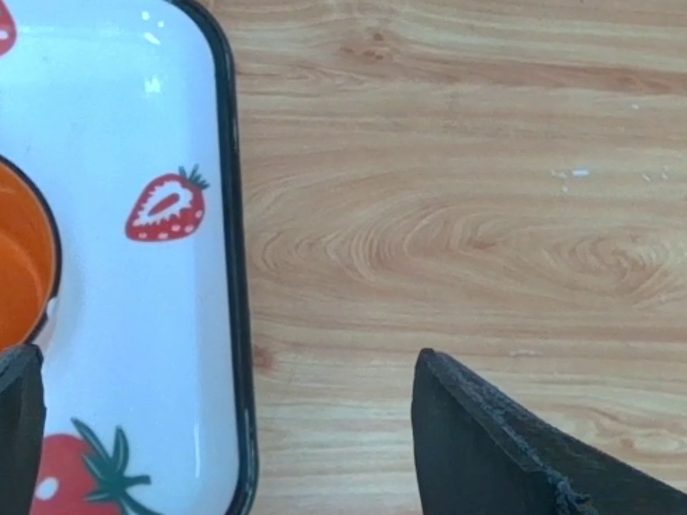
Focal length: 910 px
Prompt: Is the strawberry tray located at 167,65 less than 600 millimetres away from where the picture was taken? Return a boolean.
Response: true

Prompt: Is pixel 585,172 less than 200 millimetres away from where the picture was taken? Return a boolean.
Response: false

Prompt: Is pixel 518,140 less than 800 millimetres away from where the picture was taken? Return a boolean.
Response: true

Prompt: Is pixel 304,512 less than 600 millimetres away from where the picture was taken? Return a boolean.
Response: true

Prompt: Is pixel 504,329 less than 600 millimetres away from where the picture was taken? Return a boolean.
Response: true

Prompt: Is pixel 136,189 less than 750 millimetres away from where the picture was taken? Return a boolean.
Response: true

